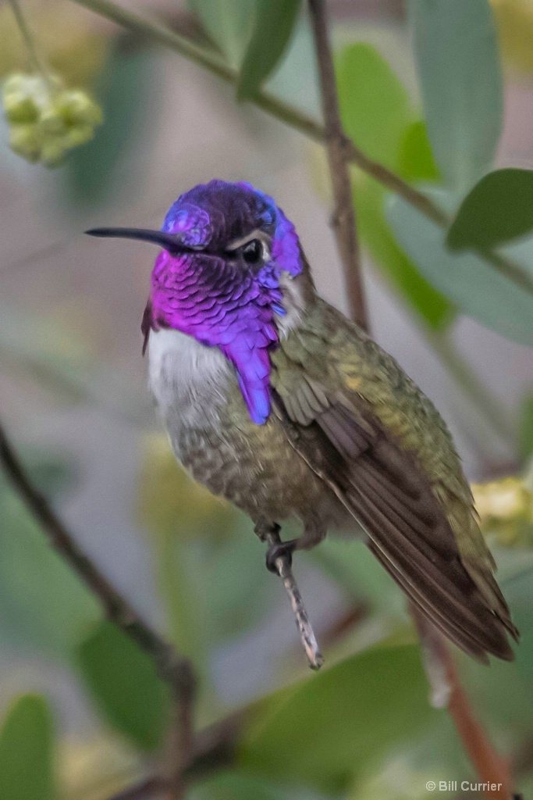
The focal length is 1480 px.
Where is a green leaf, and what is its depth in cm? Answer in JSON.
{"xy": [339, 720], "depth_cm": 19.9}
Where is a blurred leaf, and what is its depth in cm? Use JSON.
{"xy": [394, 153], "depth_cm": 22.1}
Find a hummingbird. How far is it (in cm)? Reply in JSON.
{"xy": [307, 412], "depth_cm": 17.6}
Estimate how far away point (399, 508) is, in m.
0.174
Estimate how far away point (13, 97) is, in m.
0.193
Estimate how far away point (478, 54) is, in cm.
18.2
